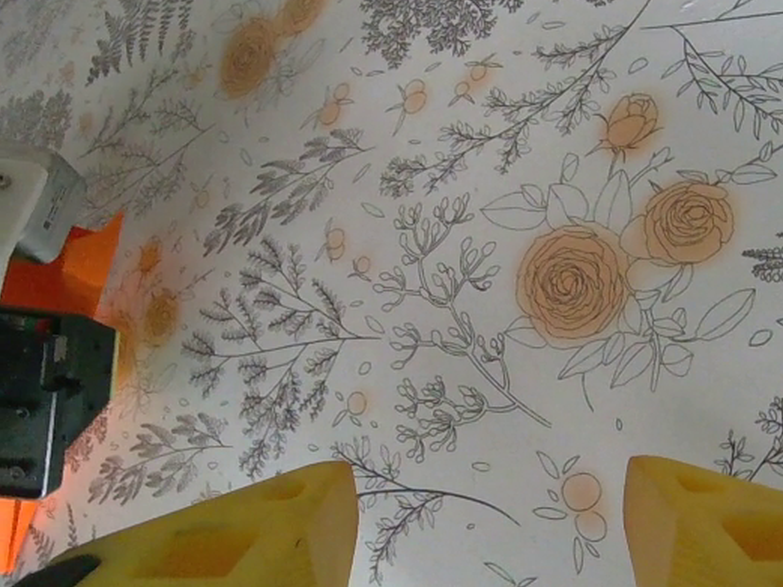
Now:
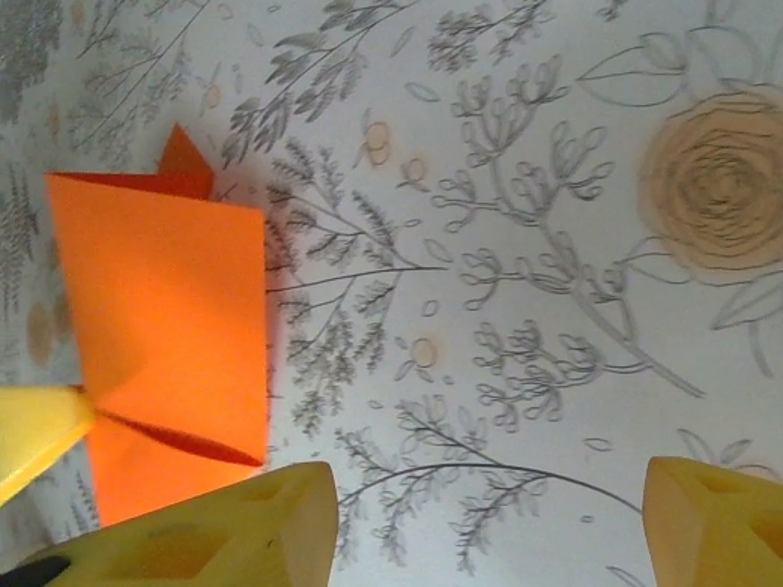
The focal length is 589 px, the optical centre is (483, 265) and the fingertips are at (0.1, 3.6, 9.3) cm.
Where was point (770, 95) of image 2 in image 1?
[594, 228]
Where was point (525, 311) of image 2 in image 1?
[435, 369]
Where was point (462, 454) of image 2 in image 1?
[380, 483]
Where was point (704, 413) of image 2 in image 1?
[551, 438]
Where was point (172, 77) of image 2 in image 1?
[167, 181]
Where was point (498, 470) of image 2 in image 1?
[407, 493]
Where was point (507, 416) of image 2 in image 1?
[416, 450]
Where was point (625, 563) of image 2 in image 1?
[498, 559]
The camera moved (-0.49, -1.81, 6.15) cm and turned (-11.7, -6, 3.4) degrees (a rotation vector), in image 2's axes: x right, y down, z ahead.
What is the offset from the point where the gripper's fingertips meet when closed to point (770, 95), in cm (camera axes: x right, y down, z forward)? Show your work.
Match in image 1: (594, 228)
Lens distortion: small
With the camera's turn undone = (594, 228) rotated by (11.7, 6, -3.4) degrees = (659, 92)
Disparity in x = 659 − 770 = -111 px
Pixels from centre = 659 − 483 = 176 px
Depth = (focal length × move right − pixels from centre × move ahead) / disparity = (589 × (-0.49) − 176 × 6.15) / (-111) = (-288.61 − 1082.4) / (-111) = -1371.01 / (-111) = 12.4 cm
Right of the camera = (x − centre x) × depth / focal length = (770 − 483) × 12.4 / 589 = 6.0 cm
Down from the camera = (y − centre y) × depth / focal length = (95 − 265) × 12.4 / 589 = -3.6 cm
From the fingertips = (right, down, depth) − fingertips = (6.0, -3.6, 12.4) − (0.1, 3.6, 9.3) = (5.9, -7.2, 3.1) cm
Between the fingers? no
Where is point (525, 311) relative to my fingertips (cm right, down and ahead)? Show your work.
Match in image 1: (435, 369)
Lens distortion: small
With the camera's turn undone = (435, 369) rotated by (11.7, 6, -3.4) degrees = (500, 248)
Disparity in y = 248 − 311 = -63 px
Pixels from centre = 248 − 265 = -17 px
Depth = (focal length × move down − pixels from centre × move ahead) / disparity = (589 × (-1.81) − (-17) × 6.15) / (-63) = (-1066.09 − (-104.55)) / (-63) = -961.54 / (-63) = 15.3 cm
Right of the camera = (x − centre x) × depth / focal length = (525 − 483) × 15.3 / 589 = 1.1 cm
Down from the camera = (y − centre y) × depth / focal length = (311 − 265) × 15.3 / 589 = 1.2 cm
From the fingertips = (right, down, depth) − fingertips = (1.1, 1.2, 15.3) − (0.1, 3.6, 9.3) = (1.0, -2.4, 6.0) cm
Between the fingers? no
